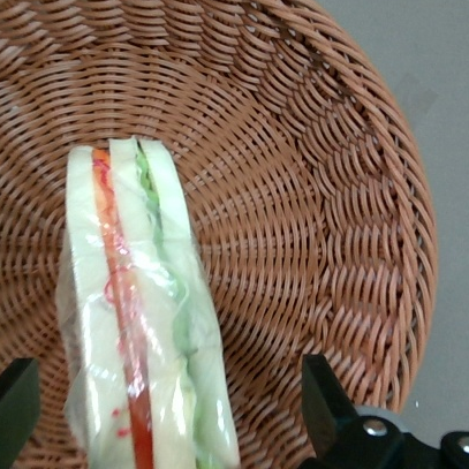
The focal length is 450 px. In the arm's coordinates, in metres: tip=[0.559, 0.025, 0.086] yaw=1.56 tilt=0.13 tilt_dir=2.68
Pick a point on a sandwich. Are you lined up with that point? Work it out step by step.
Sandwich: at (142, 319)
Spot straight below the gripper: (167, 342)
Error right in the image ~ -0.009 m
Error up in the image ~ 0.011 m
Image right, in the arm's axes = (cos(yaw), sin(yaw)) = (cos(1.56), sin(1.56)) = (0.011, 1.000)
Image up, in the arm's axes = (-sin(yaw), cos(yaw)) = (-1.000, 0.011)
Move = error right * image right + error up * image up = -0.009 * (0.011, 1.000) + 0.011 * (-1.000, 0.011) = (-0.011, -0.009) m
Target = tip + move = (0.559, 0.025) + (-0.011, -0.009) = (0.548, 0.016) m
Length of the move = sqrt((-0.011)**2 + (-0.009)**2) = 0.014 m
Lined up (within 0.02 m)? 0.014 < 0.02, so yes
